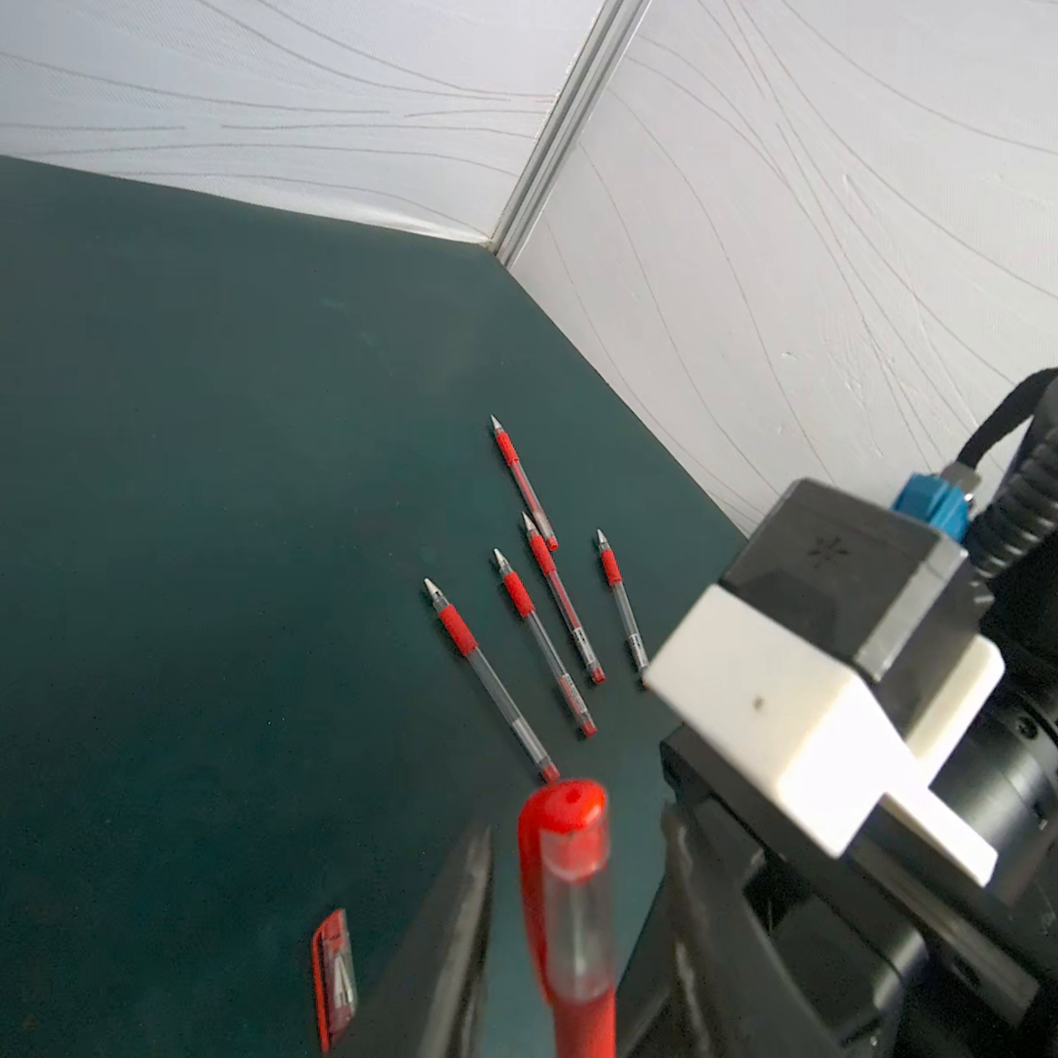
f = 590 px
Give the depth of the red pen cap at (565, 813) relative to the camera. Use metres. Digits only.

0.082

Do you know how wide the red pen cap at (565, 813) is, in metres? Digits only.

0.013

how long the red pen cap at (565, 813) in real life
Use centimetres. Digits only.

3.3

